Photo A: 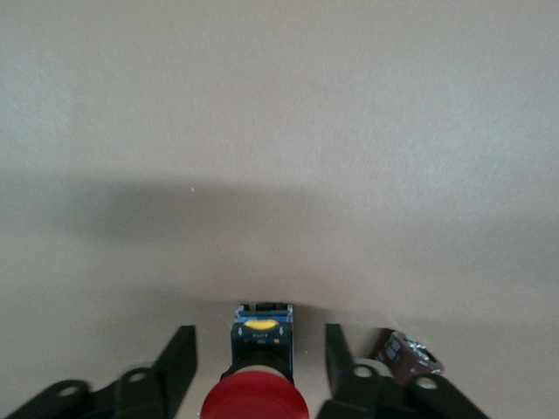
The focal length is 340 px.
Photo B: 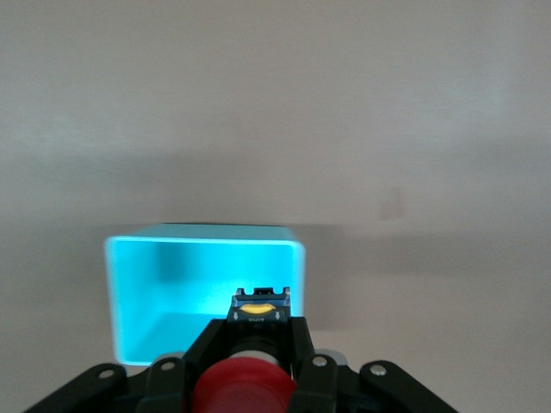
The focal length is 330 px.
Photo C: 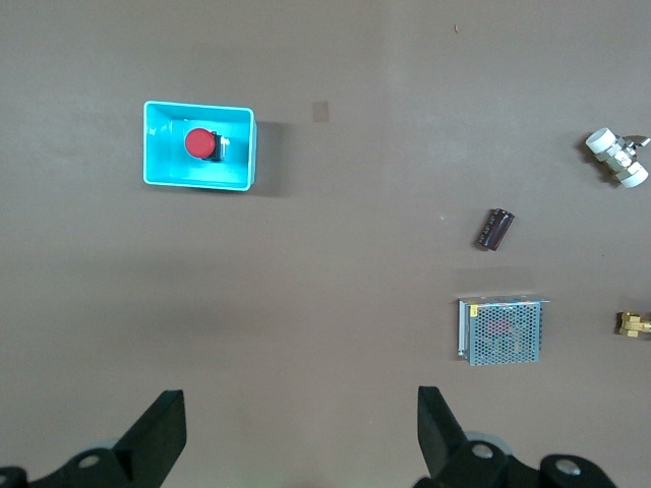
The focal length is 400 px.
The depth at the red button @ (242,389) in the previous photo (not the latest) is 0.109 m.
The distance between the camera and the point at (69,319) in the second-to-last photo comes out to 0.336 m.
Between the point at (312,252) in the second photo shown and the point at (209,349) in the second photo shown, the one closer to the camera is the point at (209,349) in the second photo shown.
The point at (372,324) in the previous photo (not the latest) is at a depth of 0.332 m.
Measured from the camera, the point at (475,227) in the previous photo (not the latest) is 0.311 m away.
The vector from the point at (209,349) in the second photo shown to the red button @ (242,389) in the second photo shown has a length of 0.029 m.
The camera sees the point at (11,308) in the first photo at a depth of 0.190 m.
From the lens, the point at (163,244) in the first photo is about 0.185 m away.
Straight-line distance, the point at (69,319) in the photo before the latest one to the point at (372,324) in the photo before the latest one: 0.306 m.
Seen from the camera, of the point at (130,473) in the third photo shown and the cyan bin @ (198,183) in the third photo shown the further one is the cyan bin @ (198,183) in the third photo shown.
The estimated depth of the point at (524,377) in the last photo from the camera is 0.654 m.
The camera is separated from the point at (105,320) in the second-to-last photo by 0.336 m.
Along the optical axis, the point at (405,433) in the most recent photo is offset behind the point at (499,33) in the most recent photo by 0.094 m.
